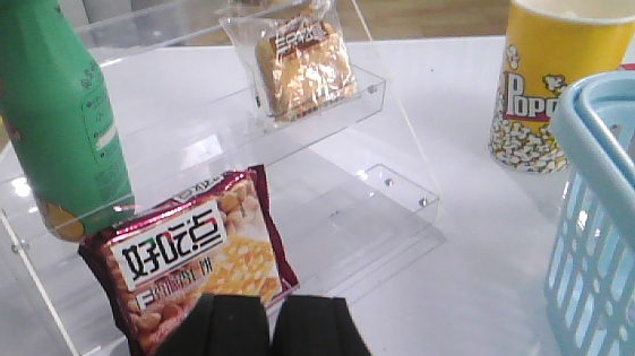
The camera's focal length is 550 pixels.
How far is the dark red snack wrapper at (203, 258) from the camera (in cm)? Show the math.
Actual size ≈ 13.3 cm
Endpoints: (109, 301), (274, 226)
Size in the image = sqrt((274 - 109)^2 + (301 - 226)^2) = 181 px
Depth = focal length * actual size / size in the image = 550 * 13.3 / 181 = 40.4 cm
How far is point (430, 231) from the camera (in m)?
0.539
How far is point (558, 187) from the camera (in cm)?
58.2
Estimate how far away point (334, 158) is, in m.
0.641
